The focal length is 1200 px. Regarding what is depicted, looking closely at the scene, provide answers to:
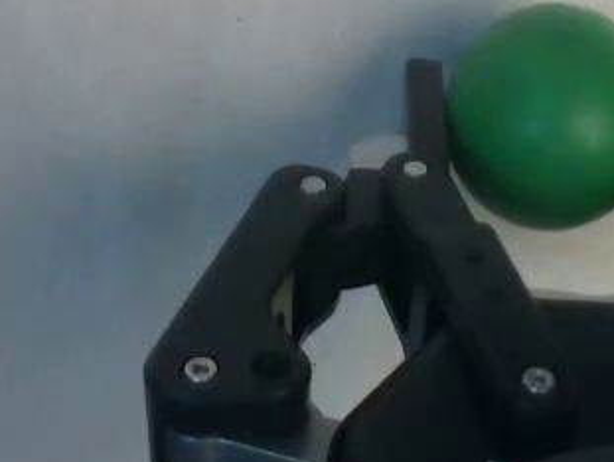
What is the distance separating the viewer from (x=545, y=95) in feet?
0.67

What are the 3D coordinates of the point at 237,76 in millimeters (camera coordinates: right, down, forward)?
(-16, -35, 277)

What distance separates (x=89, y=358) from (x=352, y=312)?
0.07m

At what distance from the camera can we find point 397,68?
27.6 centimetres

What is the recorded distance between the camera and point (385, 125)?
0.28 m

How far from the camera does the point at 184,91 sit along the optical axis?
0.28m

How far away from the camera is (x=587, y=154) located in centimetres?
20.2

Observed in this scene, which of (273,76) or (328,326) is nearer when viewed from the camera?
(273,76)

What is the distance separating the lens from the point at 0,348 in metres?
0.32

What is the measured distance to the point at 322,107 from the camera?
0.925 ft

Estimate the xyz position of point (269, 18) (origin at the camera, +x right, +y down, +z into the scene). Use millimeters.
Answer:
(-8, -47, 269)

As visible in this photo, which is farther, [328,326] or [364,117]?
[328,326]

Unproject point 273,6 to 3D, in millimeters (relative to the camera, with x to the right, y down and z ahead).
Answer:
(-7, -49, 267)

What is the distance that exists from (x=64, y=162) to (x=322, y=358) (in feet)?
0.29

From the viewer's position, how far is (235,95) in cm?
28.0

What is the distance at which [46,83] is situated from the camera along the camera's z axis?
27.7 centimetres

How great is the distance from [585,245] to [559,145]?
0.370ft

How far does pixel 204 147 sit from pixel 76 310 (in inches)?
2.39

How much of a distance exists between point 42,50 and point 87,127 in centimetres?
2.1
